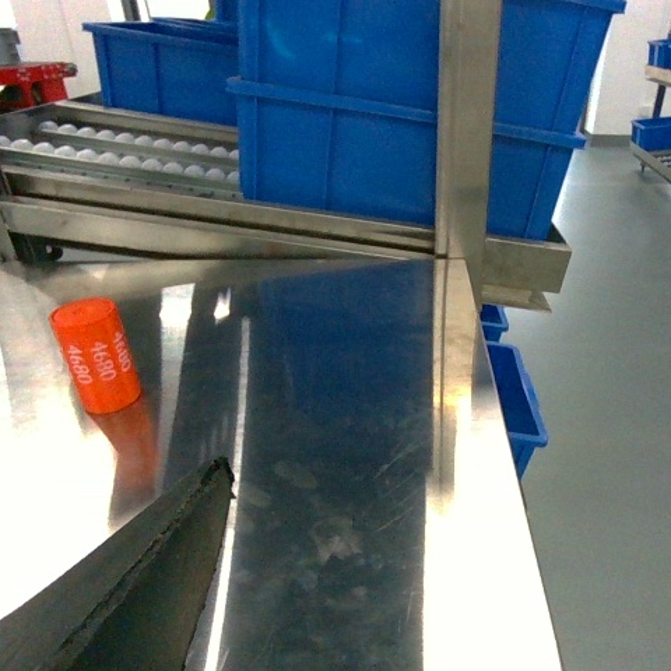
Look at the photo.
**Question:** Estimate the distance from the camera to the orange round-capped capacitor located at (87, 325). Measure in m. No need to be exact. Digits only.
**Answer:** 0.41

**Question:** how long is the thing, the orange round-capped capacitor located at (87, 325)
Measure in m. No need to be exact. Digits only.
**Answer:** 0.09

